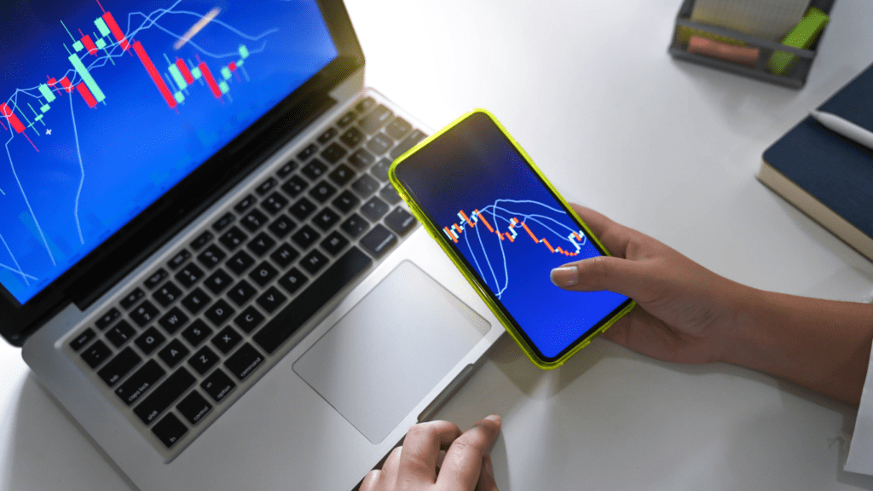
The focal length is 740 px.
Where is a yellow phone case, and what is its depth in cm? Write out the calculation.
Position in the image: (464, 267)
Opposite edges: (422, 142), (575, 352)
Apparent span = √((575 − 422)² + (352 − 142)²) = 260 px
True span ≈ 16.0 cm
Distance from the camera = focal length × true span ÷ apparent span = 740 × 16.0 ÷ 260 = 45.5 cm
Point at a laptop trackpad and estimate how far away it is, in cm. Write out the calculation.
Position in the image: (391, 350)
Opposite edges: (328, 401), (453, 296)
Apparent span = √((453 − 328)² + (401 − 296)²) = 163 px
True span ≈ 10.1 cm
Distance from the camera = focal length × true span ÷ apparent span = 740 × 10.1 ÷ 163 = 45.9 cm
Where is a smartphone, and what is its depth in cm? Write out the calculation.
Position in the image: (507, 235)
Opposite edges: (434, 135), (586, 343)
Apparent span = √((586 − 434)² + (343 − 135)²) = 258 px
True span ≈ 16.3 cm
Distance from the camera = focal length × true span ÷ apparent span = 740 × 16.3 ÷ 258 = 46.8 cm
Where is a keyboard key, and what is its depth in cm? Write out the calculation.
Position in the image: (312, 300)
Opposite edges: (260, 346), (364, 253)
Apparent span = √((364 − 260)² + (346 − 253)²) = 140 px
True span ≈ 8.8 cm
Distance from the camera = focal length × true span ÷ apparent span = 740 × 8.8 ÷ 140 = 46.5 cm
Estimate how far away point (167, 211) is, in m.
0.478
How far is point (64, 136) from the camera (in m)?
0.412
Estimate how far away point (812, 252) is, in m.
0.490
